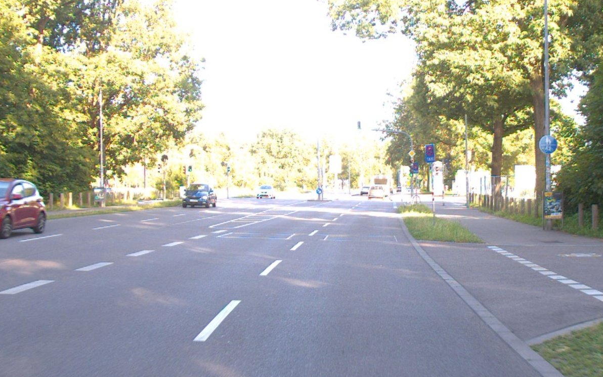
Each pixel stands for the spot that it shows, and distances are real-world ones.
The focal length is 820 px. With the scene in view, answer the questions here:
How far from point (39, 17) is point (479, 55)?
2411 centimetres

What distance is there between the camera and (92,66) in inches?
1955

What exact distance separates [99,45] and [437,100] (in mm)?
27501

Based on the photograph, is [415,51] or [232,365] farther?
[415,51]

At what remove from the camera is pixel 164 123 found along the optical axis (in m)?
58.9

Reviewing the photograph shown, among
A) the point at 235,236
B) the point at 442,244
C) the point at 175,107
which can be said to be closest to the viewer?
the point at 442,244

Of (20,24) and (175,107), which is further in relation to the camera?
(175,107)

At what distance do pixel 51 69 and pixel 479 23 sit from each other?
23227 mm

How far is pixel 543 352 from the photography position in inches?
305

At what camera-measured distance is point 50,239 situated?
21.6m

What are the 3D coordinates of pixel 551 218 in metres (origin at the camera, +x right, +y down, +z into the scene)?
(9.10, 1.04, 29.29)

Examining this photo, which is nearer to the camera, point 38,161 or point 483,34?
point 483,34

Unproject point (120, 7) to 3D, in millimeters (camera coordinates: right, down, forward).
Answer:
(-12621, -12012, 57635)

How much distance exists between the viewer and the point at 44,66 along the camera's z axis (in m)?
45.4

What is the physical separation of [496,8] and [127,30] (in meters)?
26.1

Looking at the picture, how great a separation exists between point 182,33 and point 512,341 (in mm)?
50379

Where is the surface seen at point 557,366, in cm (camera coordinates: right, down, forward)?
(225, 149, 707)

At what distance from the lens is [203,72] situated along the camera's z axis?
196 ft

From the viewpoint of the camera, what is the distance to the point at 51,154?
47862 mm

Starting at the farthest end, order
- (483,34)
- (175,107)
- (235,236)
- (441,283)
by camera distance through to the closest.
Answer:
(175,107) → (483,34) → (235,236) → (441,283)

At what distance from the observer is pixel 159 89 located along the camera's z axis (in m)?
55.4

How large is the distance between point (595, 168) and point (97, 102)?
4361 cm

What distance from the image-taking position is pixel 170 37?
2181 inches
